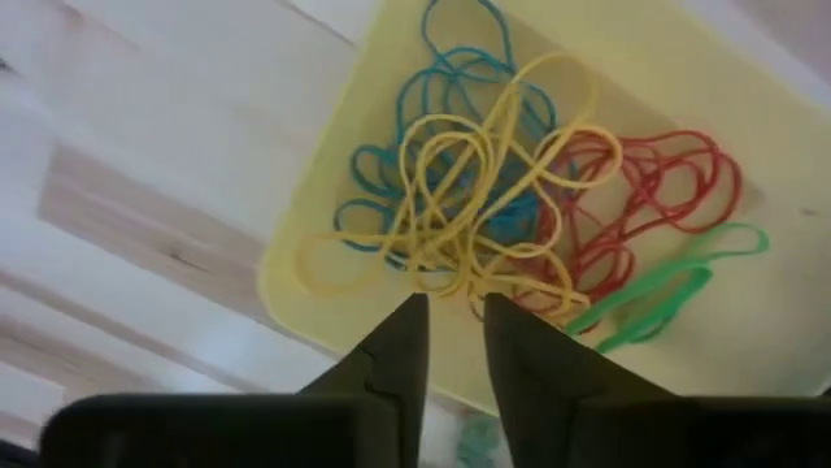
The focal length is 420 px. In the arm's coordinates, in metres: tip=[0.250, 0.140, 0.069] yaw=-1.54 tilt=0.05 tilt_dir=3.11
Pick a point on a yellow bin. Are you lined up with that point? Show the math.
Yellow bin: at (388, 78)
Going straight down, the gripper lands at: (444, 219)
Error right in the picture ≈ -0.021 m
Error up in the picture ≈ 0.052 m
Picture right, in the arm's axes = (cos(yaw), sin(yaw)) = (cos(-1.54), sin(-1.54)) = (0.031, -1.000)
Picture up, in the arm's axes = (-sin(yaw), cos(yaw)) = (1.000, 0.031)
Move = error right × picture right + error up × picture up = -0.021 × (0.031, -1.000) + 0.052 × (1.000, 0.031) = (0.051, 0.023) m
Goal = tip + move = (0.250, 0.140) + (0.051, 0.023) = (0.301, 0.163) m
Length of the move = √(0.051² + 0.023²) = 0.056 m
Lined up (within 0.02 m)? 0.056 ≥ 0.02, so no
